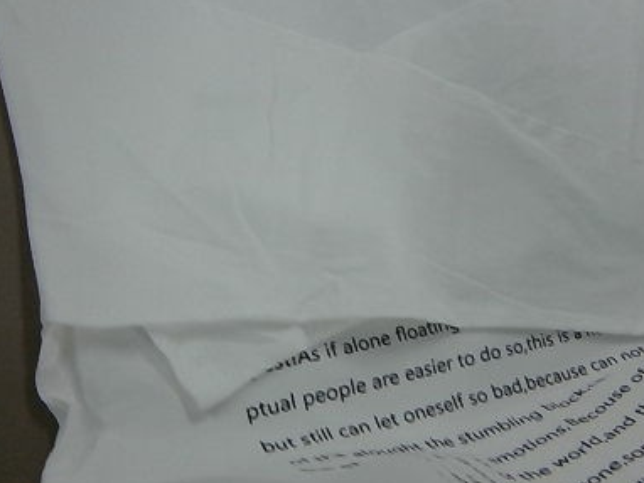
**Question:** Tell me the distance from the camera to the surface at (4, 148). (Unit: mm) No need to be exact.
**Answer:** Approximately 429 mm.

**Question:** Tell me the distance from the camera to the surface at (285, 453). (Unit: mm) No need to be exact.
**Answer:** Approximately 434 mm.

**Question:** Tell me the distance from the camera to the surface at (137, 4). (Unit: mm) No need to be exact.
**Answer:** Approximately 475 mm.

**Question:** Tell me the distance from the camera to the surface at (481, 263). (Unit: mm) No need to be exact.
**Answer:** Approximately 507 mm.

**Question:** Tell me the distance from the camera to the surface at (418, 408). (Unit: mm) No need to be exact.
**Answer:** Approximately 465 mm.

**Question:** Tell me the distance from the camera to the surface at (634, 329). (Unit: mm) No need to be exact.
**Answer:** Approximately 532 mm.

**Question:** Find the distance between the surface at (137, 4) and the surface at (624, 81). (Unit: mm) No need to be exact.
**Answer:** Approximately 365 mm.

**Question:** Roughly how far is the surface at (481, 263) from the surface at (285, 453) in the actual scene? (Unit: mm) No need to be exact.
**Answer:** Approximately 174 mm.

